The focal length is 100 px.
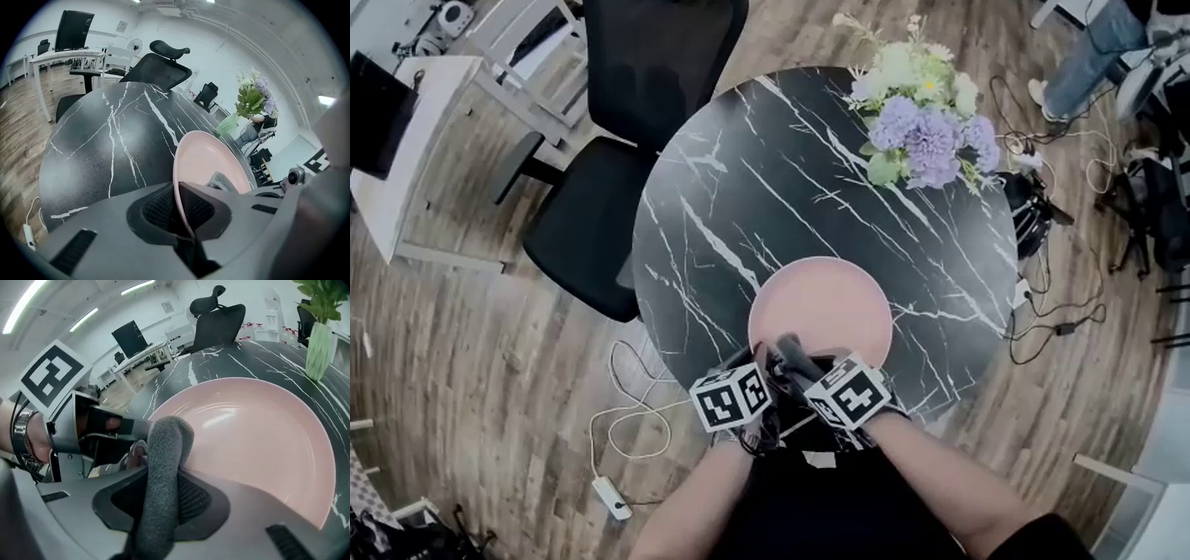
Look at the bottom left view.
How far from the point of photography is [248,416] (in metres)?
0.133

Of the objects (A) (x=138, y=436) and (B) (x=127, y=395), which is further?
(B) (x=127, y=395)

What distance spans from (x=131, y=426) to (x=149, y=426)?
0.084 feet

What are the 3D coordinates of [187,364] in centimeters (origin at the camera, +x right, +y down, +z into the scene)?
(5.0, -20.7, 34.0)

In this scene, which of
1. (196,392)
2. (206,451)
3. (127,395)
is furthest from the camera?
(127,395)

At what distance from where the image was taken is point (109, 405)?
8.446ft

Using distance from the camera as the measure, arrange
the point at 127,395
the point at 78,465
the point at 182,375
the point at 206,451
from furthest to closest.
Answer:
the point at 127,395
the point at 182,375
the point at 206,451
the point at 78,465

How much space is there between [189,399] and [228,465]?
0.122 meters

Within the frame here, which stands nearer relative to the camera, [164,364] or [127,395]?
[164,364]

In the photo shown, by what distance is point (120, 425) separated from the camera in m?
0.099

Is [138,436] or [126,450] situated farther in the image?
[126,450]

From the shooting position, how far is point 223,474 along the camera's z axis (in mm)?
104

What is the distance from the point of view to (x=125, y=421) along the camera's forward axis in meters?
0.101

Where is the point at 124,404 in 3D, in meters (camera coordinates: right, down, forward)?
(-1.215, -0.363, 2.170)

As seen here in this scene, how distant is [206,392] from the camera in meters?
0.170

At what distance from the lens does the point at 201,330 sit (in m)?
0.609

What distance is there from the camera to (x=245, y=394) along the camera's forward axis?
0.143m

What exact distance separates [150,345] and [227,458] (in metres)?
1.716

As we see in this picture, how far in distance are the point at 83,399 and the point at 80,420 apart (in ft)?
0.076

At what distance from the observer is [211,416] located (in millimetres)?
159

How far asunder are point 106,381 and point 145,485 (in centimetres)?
570.8

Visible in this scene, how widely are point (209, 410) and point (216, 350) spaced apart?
34.6 cm

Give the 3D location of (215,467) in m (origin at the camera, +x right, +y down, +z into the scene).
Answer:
(0.051, 0.058, 0.113)
